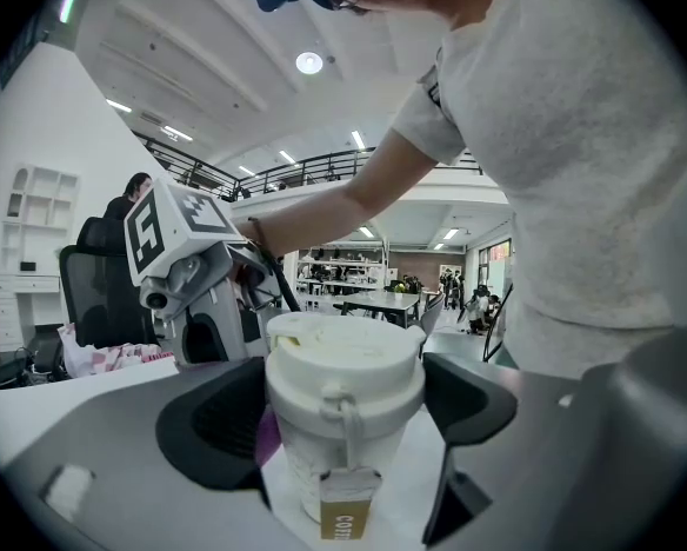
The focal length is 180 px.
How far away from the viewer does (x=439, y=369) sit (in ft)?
0.306

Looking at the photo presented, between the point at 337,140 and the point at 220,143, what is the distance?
431.8 centimetres

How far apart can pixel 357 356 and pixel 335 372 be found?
0.59 inches

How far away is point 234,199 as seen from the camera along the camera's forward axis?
4904 millimetres

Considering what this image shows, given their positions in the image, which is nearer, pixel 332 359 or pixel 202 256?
pixel 332 359

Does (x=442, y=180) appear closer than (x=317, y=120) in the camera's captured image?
Yes

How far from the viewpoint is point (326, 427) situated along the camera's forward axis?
77 millimetres

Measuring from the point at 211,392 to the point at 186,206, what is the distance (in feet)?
0.430

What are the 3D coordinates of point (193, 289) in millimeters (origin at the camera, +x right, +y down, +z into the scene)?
(-122, 11, 119)

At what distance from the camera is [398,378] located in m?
0.085

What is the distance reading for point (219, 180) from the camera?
438.6 cm

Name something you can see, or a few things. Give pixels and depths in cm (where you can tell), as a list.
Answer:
- cloth (265, 436)
- container (344, 364): 8.2 cm

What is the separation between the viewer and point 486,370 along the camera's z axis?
3.02 inches

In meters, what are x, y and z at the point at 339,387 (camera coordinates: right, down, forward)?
(-0.002, 0.056, 0.079)

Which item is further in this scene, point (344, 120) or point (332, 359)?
point (344, 120)

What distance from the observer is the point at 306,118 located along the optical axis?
4.218 meters

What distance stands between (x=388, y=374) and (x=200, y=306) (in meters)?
0.146

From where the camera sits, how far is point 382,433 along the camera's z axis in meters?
0.079
